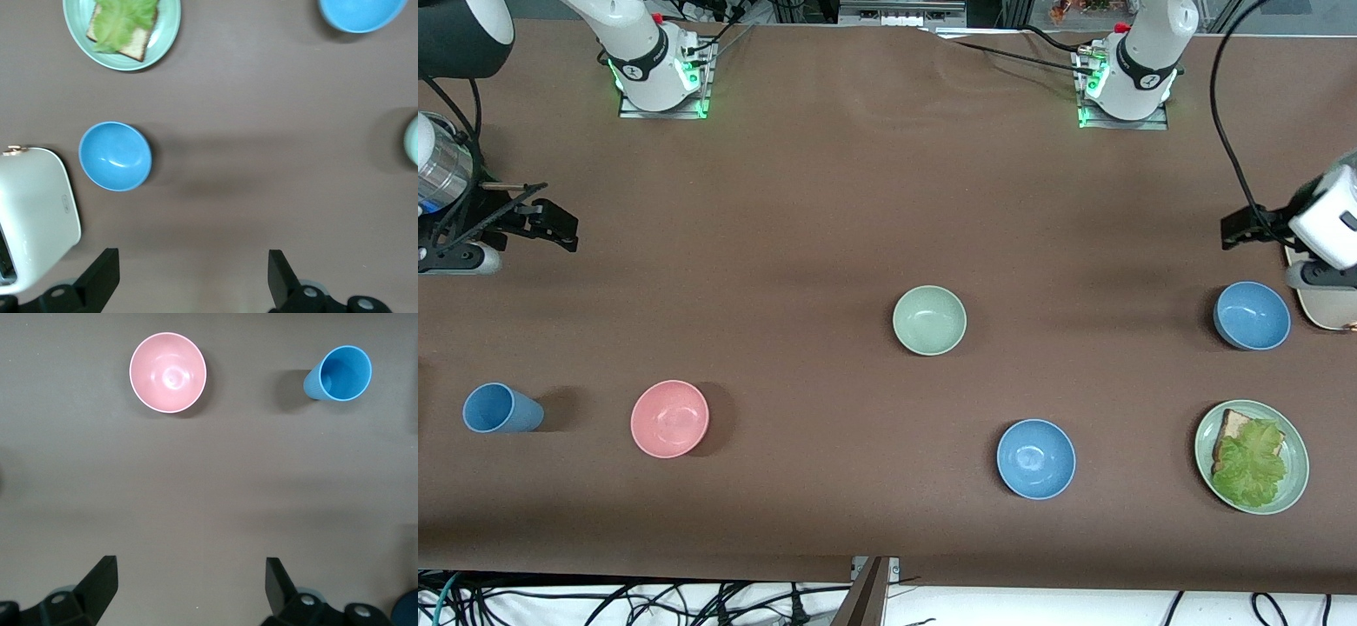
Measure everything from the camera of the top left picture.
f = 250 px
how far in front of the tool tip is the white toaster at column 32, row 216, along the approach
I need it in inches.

The white toaster at column 32, row 216 is 9.9 in ahead.

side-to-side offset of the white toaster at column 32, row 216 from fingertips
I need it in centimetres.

My estimate is 28.8 cm left.

